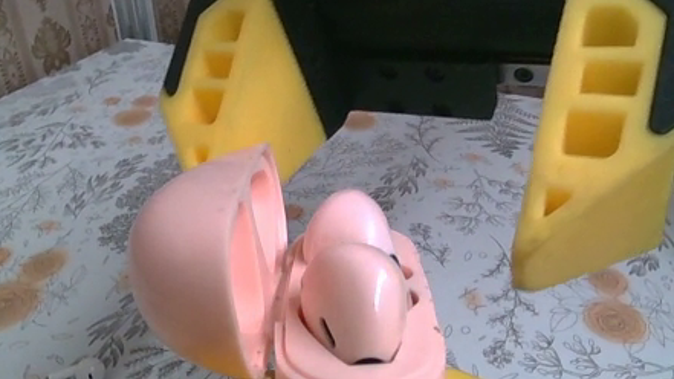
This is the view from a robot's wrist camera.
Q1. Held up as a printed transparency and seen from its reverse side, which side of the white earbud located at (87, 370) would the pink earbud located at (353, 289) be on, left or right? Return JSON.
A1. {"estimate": "left"}

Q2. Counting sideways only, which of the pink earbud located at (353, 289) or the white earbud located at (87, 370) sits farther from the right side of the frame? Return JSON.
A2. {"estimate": "the white earbud"}

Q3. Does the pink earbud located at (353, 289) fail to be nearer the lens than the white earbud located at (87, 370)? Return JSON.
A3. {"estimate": "no"}

